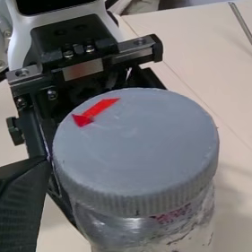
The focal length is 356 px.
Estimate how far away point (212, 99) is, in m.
0.486
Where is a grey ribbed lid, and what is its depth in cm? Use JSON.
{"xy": [138, 147], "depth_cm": 9.7}
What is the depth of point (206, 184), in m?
0.096
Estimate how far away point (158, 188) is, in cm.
8.7
